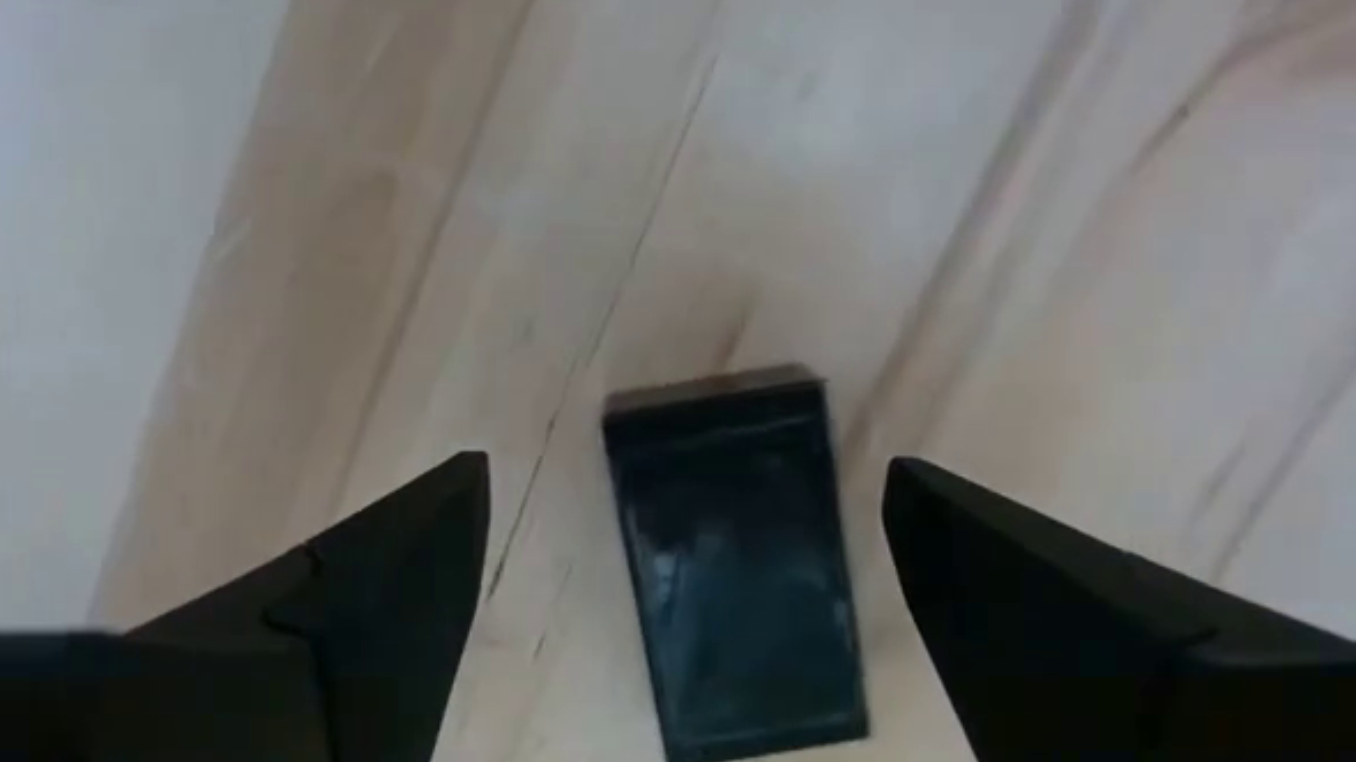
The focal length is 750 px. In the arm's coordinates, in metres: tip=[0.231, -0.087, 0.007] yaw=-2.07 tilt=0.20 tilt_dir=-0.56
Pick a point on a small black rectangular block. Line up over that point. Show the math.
Small black rectangular block: at (733, 560)
Spot straight below the gripper: (688, 472)
Gap right in the image ~ 0.008 m
Gap up in the image ~ -0.014 m
Image right, in the arm's axes = (cos(yaw), sin(yaw)) = (cos(-2.07), sin(-2.07)) = (-0.479, -0.878)
Image up, in the arm's axes = (-sin(yaw), cos(yaw)) = (0.878, -0.479)
Move = gap right * image right + gap up * image up = 0.008 * (-0.479, -0.878) + (-0.014) * (0.878, -0.479) = (-0.016, 0.000) m
Target = tip + move = (0.231, -0.087) + (-0.016, 0.000) = (0.215, -0.087) m
Distance to move = sqrt((-0.016)**2 + 0.000**2) = 0.016 m
Lined up before moving (within 0.02 m)? 0.016 < 0.02, so yes
